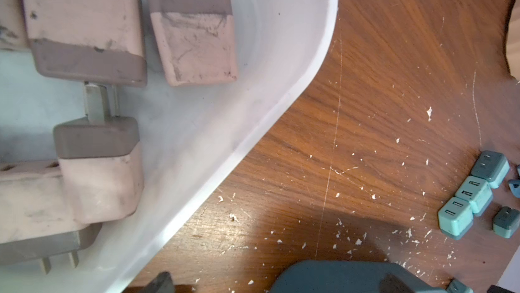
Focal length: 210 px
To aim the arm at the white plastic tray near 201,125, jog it 4.9 centimetres to the left and 3.8 centimetres up.
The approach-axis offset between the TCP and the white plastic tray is 7.4 centimetres.
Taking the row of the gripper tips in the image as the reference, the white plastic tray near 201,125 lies above it.
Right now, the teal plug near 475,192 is 36.5 centimetres from the gripper tips.
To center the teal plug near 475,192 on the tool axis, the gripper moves 29.6 centimetres to the right and 10.0 centimetres down.
